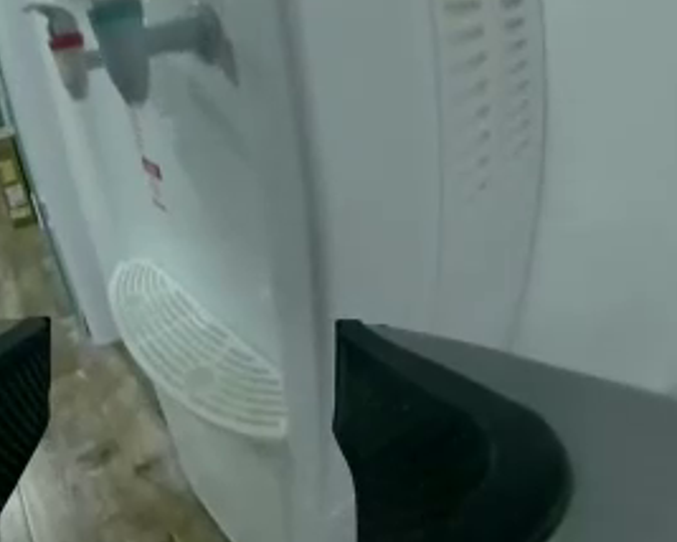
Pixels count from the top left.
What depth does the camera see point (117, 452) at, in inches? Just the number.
25
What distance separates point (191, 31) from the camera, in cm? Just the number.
14
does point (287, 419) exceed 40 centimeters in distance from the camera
No
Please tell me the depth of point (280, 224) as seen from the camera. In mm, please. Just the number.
136
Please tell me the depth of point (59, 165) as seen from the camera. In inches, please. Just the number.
24
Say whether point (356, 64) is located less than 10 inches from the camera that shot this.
Yes
